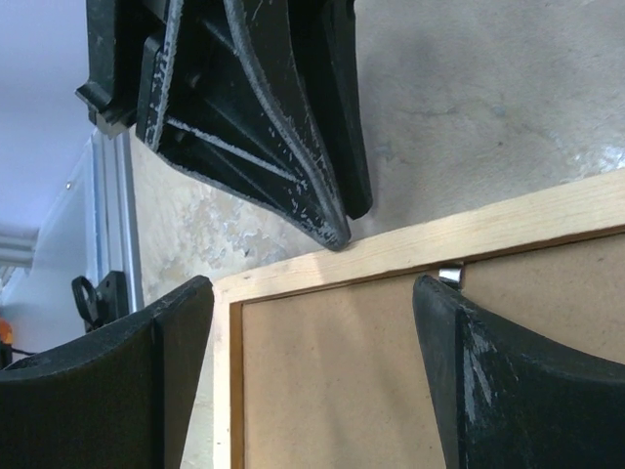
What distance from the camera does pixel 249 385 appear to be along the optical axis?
0.705 feet

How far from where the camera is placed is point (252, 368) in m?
0.215

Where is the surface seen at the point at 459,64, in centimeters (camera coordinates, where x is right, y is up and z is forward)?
(5.9, 6.8, 16.9)

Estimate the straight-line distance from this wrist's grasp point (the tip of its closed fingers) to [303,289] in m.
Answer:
0.043

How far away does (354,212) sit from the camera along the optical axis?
17.9 cm

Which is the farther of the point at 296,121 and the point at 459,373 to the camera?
the point at 296,121

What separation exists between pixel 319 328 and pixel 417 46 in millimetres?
131

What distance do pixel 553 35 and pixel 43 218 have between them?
62.8cm

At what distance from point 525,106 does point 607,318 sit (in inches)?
2.98

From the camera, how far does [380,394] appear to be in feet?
0.526

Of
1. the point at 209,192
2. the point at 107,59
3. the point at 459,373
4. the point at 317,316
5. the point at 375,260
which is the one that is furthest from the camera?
the point at 209,192

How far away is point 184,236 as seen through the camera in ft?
1.008

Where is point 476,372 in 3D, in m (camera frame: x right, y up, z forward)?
(0.036, -0.030, 0.092)

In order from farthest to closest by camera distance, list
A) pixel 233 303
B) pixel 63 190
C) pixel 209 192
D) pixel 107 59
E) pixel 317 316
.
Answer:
pixel 63 190, pixel 209 192, pixel 233 303, pixel 317 316, pixel 107 59

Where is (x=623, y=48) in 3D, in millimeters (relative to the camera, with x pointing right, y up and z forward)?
(96, 57, 129)

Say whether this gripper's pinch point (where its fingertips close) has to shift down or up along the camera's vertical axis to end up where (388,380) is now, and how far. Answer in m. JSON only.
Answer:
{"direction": "down", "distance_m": 0.037}

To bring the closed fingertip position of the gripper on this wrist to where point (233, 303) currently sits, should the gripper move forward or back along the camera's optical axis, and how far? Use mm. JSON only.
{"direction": "forward", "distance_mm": 72}

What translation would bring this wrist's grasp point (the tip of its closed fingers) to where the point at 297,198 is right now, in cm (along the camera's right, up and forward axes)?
(-0.6, 3.1, 0.6)

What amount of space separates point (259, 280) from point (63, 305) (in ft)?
1.167

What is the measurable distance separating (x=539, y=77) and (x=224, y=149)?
0.374 ft

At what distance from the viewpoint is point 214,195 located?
0.938 ft

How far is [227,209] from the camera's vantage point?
27.3 centimetres

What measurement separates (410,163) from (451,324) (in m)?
0.088

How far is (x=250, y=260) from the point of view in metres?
0.245

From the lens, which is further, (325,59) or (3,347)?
(3,347)

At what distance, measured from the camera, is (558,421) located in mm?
61

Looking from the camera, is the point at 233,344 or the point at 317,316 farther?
the point at 233,344
